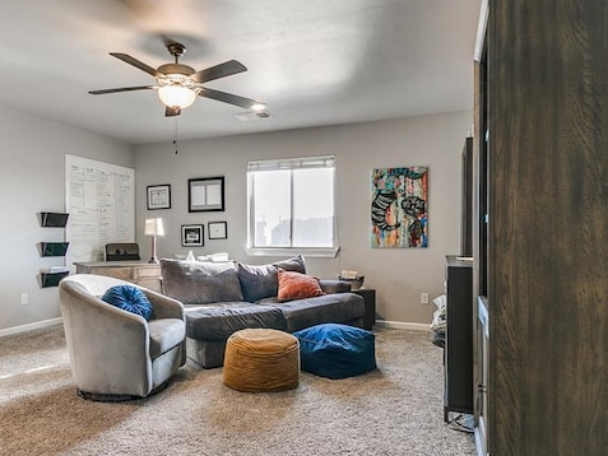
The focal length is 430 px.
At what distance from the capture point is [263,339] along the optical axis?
3.10 metres

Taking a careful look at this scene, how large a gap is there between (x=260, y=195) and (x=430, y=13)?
11.7 feet

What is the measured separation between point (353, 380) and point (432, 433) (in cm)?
93

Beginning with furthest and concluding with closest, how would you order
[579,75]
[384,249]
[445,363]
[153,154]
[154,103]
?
[153,154]
[384,249]
[154,103]
[445,363]
[579,75]

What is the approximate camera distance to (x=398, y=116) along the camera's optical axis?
5160mm

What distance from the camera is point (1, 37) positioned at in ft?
9.33

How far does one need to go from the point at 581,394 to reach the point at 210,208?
5276 millimetres

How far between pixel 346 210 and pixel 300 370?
2508mm

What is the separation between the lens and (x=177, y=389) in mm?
3009

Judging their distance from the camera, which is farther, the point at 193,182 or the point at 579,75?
the point at 193,182

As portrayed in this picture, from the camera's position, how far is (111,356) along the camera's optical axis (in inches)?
106

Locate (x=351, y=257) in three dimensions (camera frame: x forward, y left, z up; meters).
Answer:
(5.43, -0.58, -0.38)

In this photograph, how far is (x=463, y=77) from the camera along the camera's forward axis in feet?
12.7

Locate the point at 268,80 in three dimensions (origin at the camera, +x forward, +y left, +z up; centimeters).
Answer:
(386, 33, 132)

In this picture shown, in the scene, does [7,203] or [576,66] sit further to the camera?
[7,203]

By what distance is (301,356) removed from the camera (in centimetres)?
342

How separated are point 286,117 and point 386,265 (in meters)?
2.15

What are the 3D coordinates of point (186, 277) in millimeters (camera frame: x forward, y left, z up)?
(4374, 1226, -512)

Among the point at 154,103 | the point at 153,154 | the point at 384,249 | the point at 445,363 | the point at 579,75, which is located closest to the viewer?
the point at 579,75

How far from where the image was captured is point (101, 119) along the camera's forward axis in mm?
5003

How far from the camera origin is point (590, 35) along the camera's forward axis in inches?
52.4

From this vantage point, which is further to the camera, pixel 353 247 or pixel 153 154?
pixel 153 154

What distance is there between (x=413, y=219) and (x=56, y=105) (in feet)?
13.7
